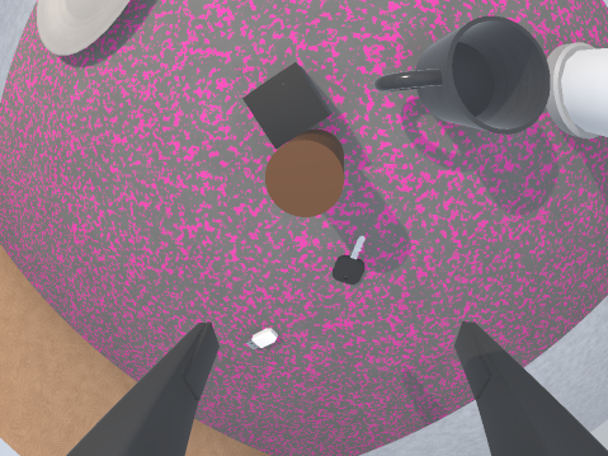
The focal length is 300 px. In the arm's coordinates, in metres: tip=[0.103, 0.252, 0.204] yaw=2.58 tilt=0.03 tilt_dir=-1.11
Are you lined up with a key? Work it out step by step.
Key: at (350, 266)
Spot straight below the gripper: (341, 206)
Gap right in the picture: about 0.010 m
Gap up in the picture: about -0.055 m
Picture right, in the arm's axes = (cos(yaw), sin(yaw)) = (cos(2.58), sin(2.58)) = (-0.846, 0.533)
Picture up, in the arm's axes = (-sin(yaw), cos(yaw)) = (-0.533, -0.846)
Move = gap right * picture right + gap up * picture up = 0.010 * (-0.846, 0.533) + (-0.055) * (-0.533, -0.846) = (0.021, 0.052) m
Goal = tip + move = (0.103, 0.252) + (0.021, 0.052) = (0.124, 0.304) m
Distance to move = sqrt(0.021^2 + 0.052^2) = 0.056 m
Lined up (within 0.02 m)? 0.056 >= 0.02, so no
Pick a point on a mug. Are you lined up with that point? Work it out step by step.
Mug: at (482, 76)
Spot straight below the gripper: (341, 206)
Gap right in the picture: about 0.112 m
Gap up in the picture: about 0.115 m
Picture right, in the arm's axes = (cos(yaw), sin(yaw)) = (cos(2.58), sin(2.58)) = (-0.846, 0.533)
Picture up, in the arm's axes = (-sin(yaw), cos(yaw)) = (-0.533, -0.846)
Move = gap right * picture right + gap up * picture up = 0.112 * (-0.846, 0.533) + 0.115 * (-0.533, -0.846) = (-0.156, -0.038) m
Goal = tip + move = (0.103, 0.252) + (-0.156, -0.038) = (-0.053, 0.214) m
Distance to move = sqrt((-0.156)^2 + (-0.038)^2) = 0.161 m
Lined up (within 0.02 m)? 0.161 >= 0.02, so no
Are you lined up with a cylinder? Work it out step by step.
Cylinder: at (306, 174)
Spot straight below the gripper: (341, 206)
Gap right in the picture: about -0.019 m
Gap up in the picture: about 0.045 m
Picture right, in the arm's axes = (cos(yaw), sin(yaw)) = (cos(2.58), sin(2.58)) = (-0.846, 0.533)
Picture up, in the arm's axes = (-sin(yaw), cos(yaw)) = (-0.533, -0.846)
Move = gap right * picture right + gap up * picture up = -0.019 * (-0.846, 0.533) + 0.045 * (-0.533, -0.846) = (-0.008, -0.048) m
Goal = tip + move = (0.103, 0.252) + (-0.008, -0.048) = (0.095, 0.204) m
Distance to move = sqrt((-0.008)^2 + (-0.048)^2) = 0.049 m
Lined up (within 0.02 m)? 0.049 >= 0.02, so no
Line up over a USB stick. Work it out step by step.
USB stick: at (263, 338)
Spot straight below the gripper: (341, 206)
Gap right in the picture: about -0.083 m
Gap up in the picture: about -0.147 m
Picture right, in the arm's axes = (cos(yaw), sin(yaw)) = (cos(2.58), sin(2.58)) = (-0.846, 0.533)
Picture up, in the arm's axes = (-sin(yaw), cos(yaw)) = (-0.533, -0.846)
Move = gap right * picture right + gap up * picture up = -0.083 * (-0.846, 0.533) + (-0.147) * (-0.533, -0.846) = (0.149, 0.080) m
Goal = tip + move = (0.103, 0.252) + (0.149, 0.080) = (0.252, 0.332) m
Distance to move = sqrt(0.149^2 + 0.080^2) = 0.169 m
Lined up already (within 0.02 m)? 0.169 >= 0.02, so no
